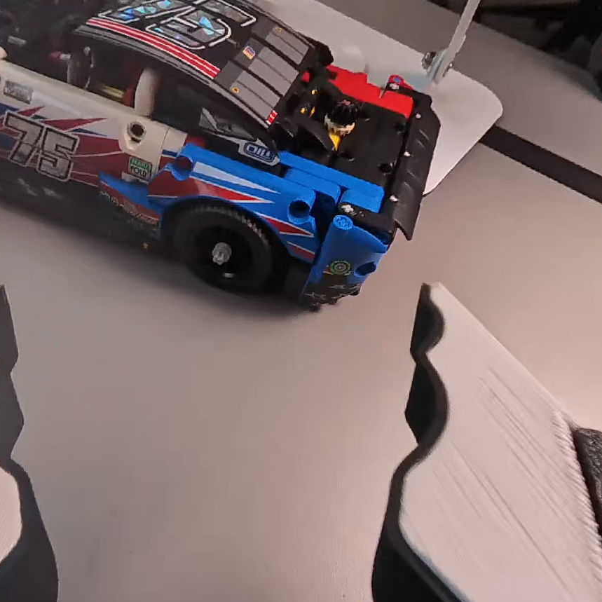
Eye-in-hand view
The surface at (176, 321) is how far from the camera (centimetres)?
~22.8 centimetres

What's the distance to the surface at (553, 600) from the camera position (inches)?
~2.7 inches

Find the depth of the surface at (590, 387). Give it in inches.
~10.6 inches

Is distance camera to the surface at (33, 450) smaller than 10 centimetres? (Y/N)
N

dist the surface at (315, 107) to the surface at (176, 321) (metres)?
~0.107 metres

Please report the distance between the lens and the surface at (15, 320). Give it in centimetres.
~20.5 centimetres

